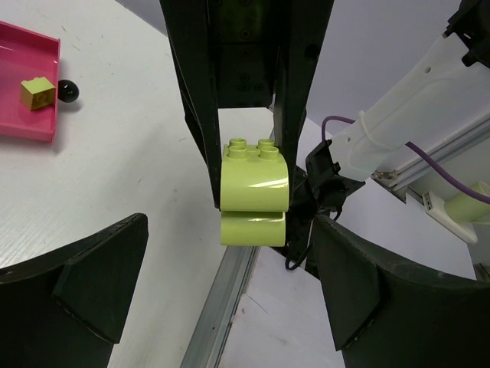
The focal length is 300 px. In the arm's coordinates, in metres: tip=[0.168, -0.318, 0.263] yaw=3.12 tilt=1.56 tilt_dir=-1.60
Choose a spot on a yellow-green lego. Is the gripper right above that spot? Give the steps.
Yellow-green lego: pixel (254, 169)
Where the gripper would land: (228, 220)
Error right in the picture ≈ 0.001 m
Error up in the picture ≈ 0.016 m
Picture right, in the arm's axes = (cos(yaw), sin(yaw)) = (cos(3.12), sin(3.12)) = (-1.000, 0.022)
Picture up, in the arm's axes = (-sin(yaw), cos(yaw)) = (-0.022, -1.000)
Move = error right × picture right + error up × picture up = 0.001 × (-1.000, 0.022) + 0.016 × (-0.022, -1.000) = (-0.001, -0.016) m
New position = tip + move = (0.168, -0.318) + (-0.001, -0.016) = (0.167, -0.334) m
Length of the move = √((-0.001)² + (-0.016)²) = 0.016 m
Lined up (within 0.02 m)? 0.016 < 0.02, so yes
